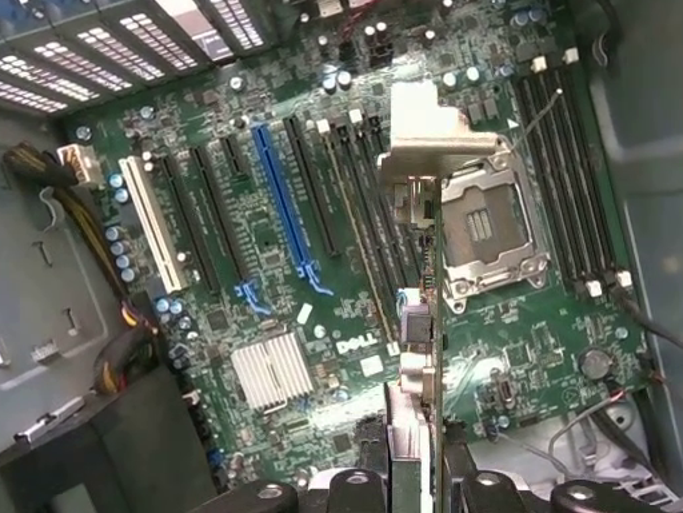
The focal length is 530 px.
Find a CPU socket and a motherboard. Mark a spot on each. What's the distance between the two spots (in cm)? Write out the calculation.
CPU socket: at (494, 234), depth ≈ 34.1 cm
Motherboard: at (244, 203), depth ≈ 33.4 cm
Gap across the image ≈ 16.1 cm
Depth gap = 34.1 - 33.4 = 0.7 cm
Distance = √(gap across the image² + depth gap²) = √(16.1² + 0.7²) = 16.1 cm
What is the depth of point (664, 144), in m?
0.280
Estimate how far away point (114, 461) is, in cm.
23.7
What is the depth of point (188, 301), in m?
0.341
